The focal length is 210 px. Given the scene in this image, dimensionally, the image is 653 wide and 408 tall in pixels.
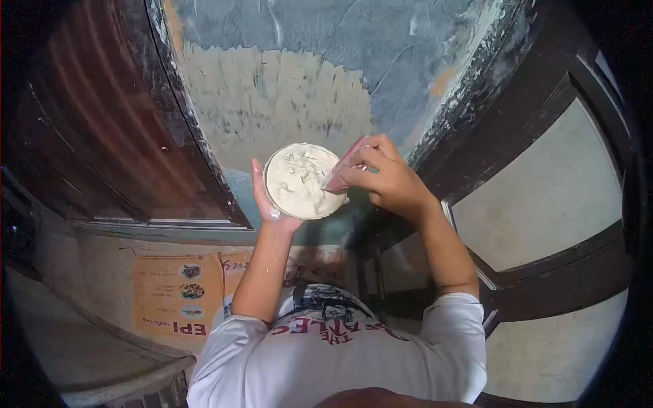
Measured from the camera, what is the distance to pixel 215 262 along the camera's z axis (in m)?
1.370

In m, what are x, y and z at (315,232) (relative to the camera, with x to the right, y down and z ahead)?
(-0.020, 0.170, 1.434)

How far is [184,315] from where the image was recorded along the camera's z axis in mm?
1206

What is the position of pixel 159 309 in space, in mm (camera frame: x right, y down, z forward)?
(-1269, 815, 1152)

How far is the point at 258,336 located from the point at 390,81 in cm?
53.1

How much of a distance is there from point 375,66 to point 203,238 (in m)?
1.283

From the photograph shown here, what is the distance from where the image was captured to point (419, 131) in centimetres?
47.8

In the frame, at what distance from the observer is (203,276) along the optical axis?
1346 mm

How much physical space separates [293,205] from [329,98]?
0.784 ft

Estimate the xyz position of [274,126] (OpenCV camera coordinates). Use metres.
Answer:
(-0.105, -0.192, 0.462)

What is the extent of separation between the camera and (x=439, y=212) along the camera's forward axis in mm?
282

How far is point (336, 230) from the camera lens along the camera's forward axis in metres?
1.419

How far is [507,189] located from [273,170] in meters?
0.524

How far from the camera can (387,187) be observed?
0.844ft

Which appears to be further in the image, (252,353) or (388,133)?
(388,133)

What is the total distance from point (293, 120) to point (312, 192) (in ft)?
0.655

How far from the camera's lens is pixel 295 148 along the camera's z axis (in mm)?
383

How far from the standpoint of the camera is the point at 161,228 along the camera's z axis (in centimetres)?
106.9

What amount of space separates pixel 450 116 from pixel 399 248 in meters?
0.605
